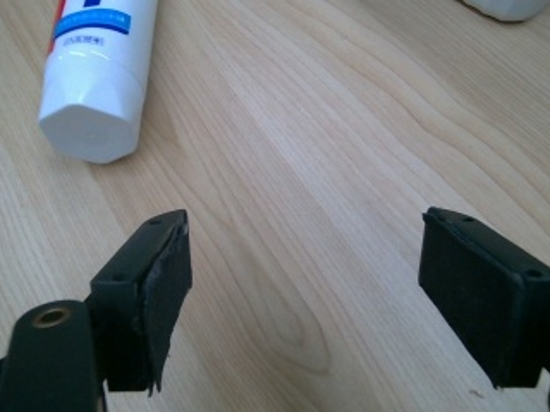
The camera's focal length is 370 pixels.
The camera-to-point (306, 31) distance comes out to 0.209 meters.
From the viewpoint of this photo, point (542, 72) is 0.206 meters away.
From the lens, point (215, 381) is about 0.135 meters away.
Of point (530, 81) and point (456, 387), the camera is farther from point (530, 81).
